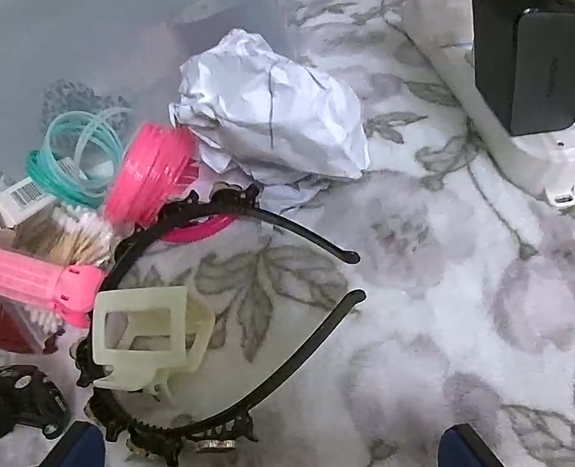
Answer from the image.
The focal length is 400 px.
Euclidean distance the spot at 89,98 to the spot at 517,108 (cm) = 24.6
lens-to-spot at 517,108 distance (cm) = 14.9
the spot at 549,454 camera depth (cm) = 10.4
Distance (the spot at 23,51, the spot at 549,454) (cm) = 33.1
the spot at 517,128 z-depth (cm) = 15.9
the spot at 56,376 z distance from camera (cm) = 18.5
